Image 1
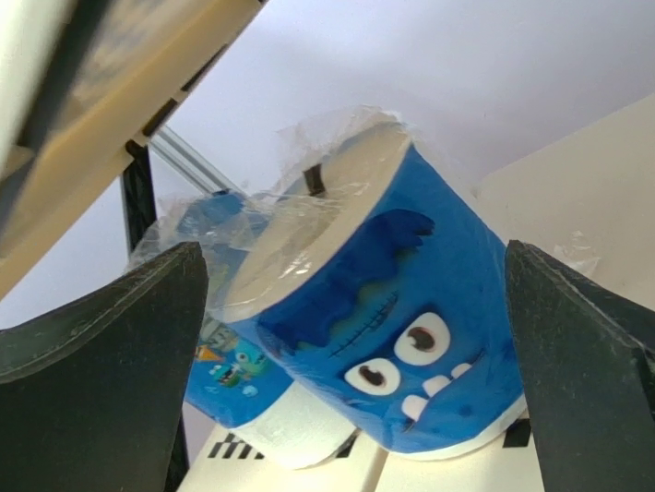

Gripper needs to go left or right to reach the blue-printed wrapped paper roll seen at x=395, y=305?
right
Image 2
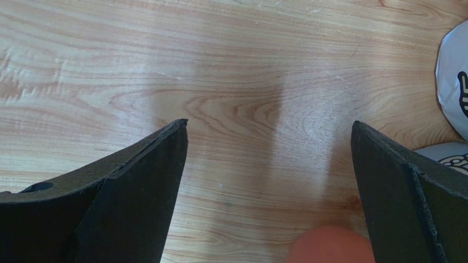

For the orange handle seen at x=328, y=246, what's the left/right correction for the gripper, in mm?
38 to the right
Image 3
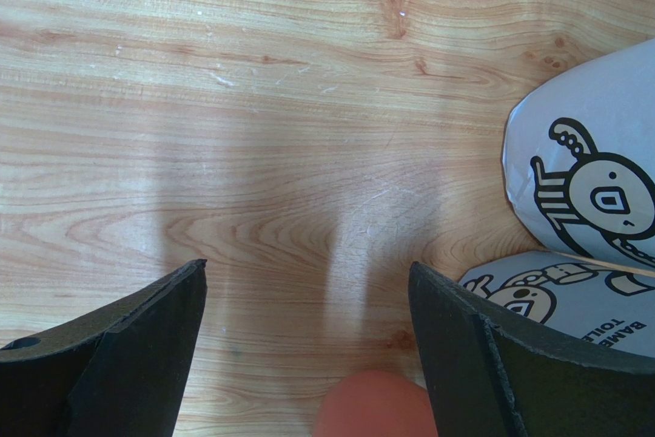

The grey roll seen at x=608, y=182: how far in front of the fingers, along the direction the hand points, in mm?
26
